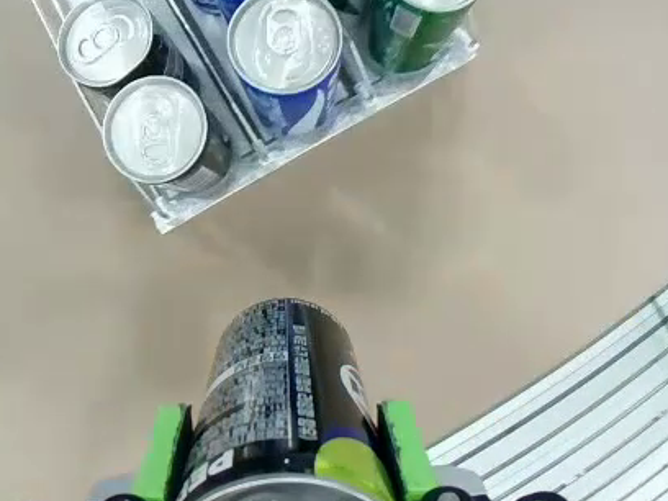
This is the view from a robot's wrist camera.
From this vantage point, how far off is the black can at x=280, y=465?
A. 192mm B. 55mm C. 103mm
C. 103mm
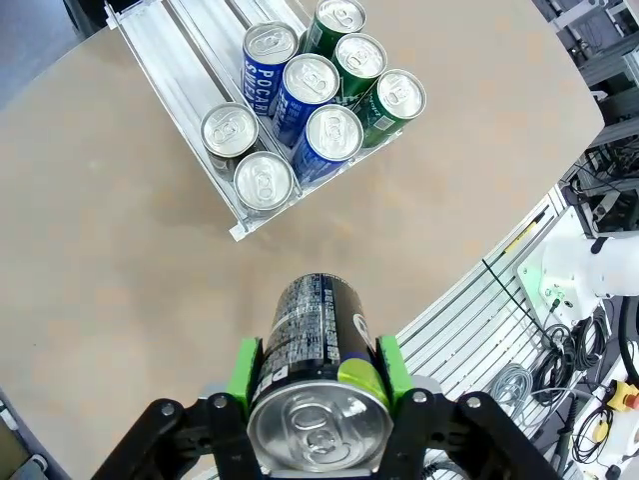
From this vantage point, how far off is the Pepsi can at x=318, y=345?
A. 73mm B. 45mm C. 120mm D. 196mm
C. 120mm
